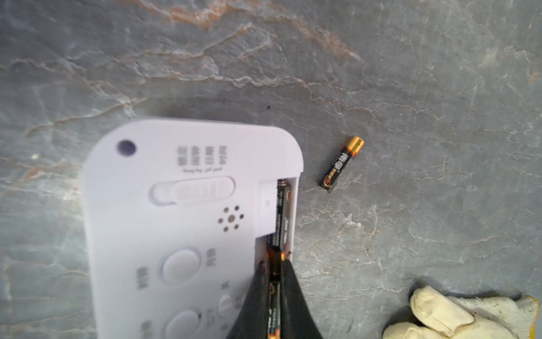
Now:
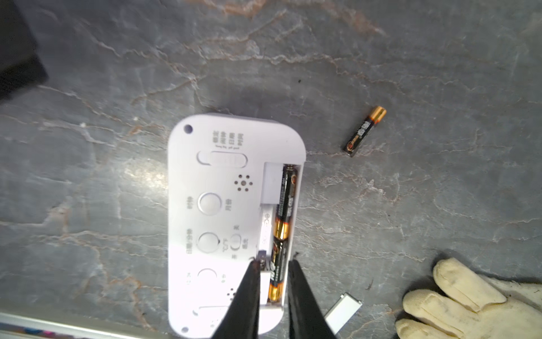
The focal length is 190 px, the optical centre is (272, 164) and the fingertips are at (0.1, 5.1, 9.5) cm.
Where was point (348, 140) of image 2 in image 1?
[325, 173]
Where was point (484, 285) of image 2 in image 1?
[456, 310]
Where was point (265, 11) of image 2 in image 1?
[225, 23]
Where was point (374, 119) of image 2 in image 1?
[351, 150]
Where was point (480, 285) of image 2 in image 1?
[452, 311]
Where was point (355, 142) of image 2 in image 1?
[333, 177]
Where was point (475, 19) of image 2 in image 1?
[441, 50]
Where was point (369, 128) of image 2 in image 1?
[347, 161]
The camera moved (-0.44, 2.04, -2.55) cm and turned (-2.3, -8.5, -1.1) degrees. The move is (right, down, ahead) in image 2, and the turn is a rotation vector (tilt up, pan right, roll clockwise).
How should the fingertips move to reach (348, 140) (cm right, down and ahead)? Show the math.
Match in image 1: (325, 173)
Lens distortion: small, but non-square pixels can throw off triangulation
Depth: about 16.1 cm
Right of the camera = (x - centre x) * depth / focal length = (348 - 272) * 16.1 / 190 = 6.4 cm
Down from the camera = (y - centre y) * depth / focal length = (140 - 164) * 16.1 / 190 = -2.0 cm
From the fingertips = (right, down, depth) - fingertips = (6.4, -2.0, 16.1) - (0.1, 5.1, 9.5) = (6.3, -7.1, 6.6) cm
Between the fingers? no
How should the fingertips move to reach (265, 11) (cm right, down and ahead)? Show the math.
Match in image 1: (225, 23)
Lens distortion: small
Without the rotation = (225, 23) rotated by (2.3, 8.5, 1.1) degrees = (256, 14)
Shift in x = 256 - 265 = -9 px, too small to triangulate
Depth: about 13.1 cm
Right of the camera: about -0.5 cm
Down from the camera: about -9.8 cm
From the fingertips = (right, down, depth) - fingertips = (-0.5, -9.8, 13.1) - (0.1, 5.1, 9.5) = (-0.6, -14.9, 3.6) cm
Between the fingers? no
